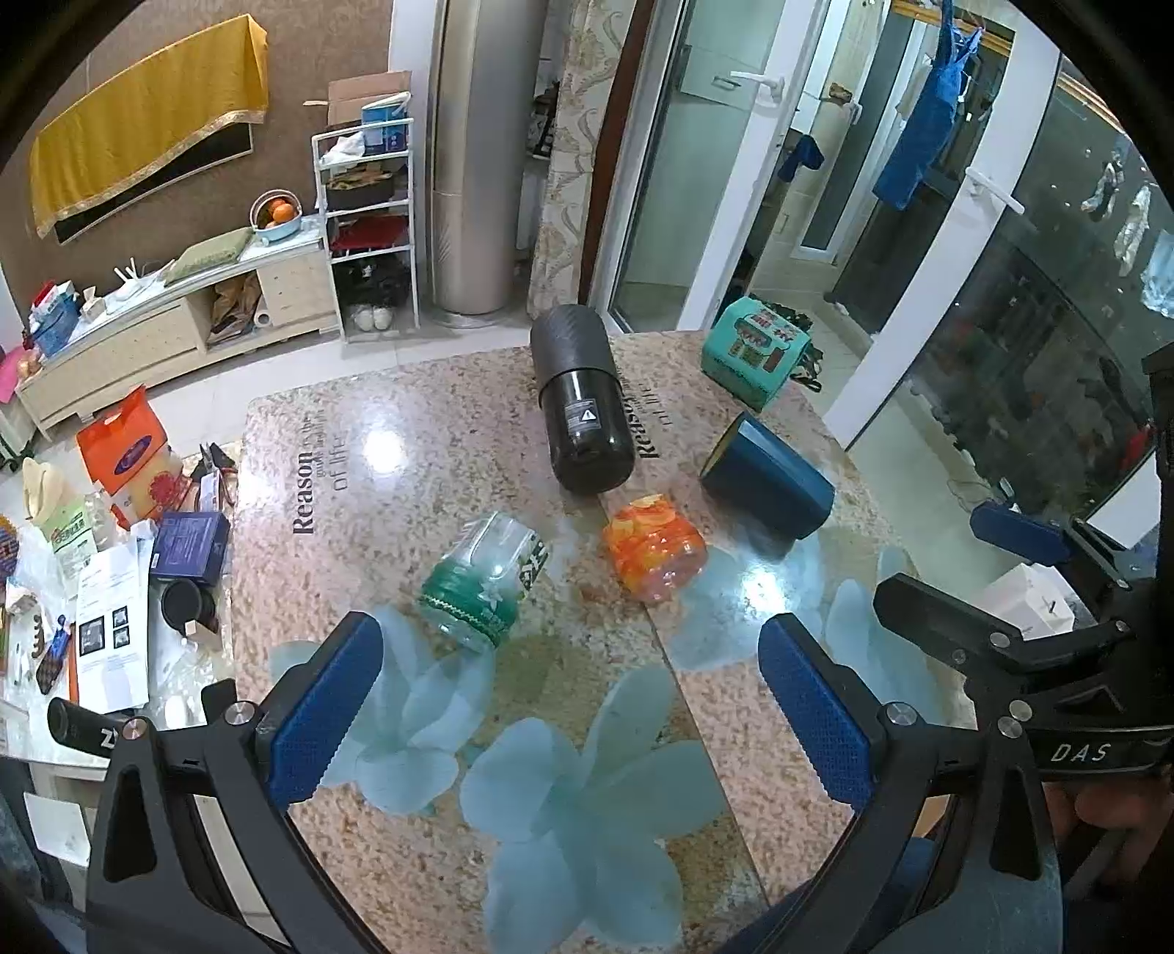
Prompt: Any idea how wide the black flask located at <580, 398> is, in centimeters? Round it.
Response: Best guess: 7 cm.

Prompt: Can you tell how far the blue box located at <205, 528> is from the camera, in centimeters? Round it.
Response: The camera is 88 cm from the blue box located at <205, 528>.

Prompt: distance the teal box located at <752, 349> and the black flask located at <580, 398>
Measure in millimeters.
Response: About 207 mm, straight-line.

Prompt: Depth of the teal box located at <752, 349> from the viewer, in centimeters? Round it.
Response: The teal box located at <752, 349> sits about 43 cm away.

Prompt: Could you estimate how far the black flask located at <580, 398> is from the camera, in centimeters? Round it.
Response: The camera is 35 cm from the black flask located at <580, 398>.

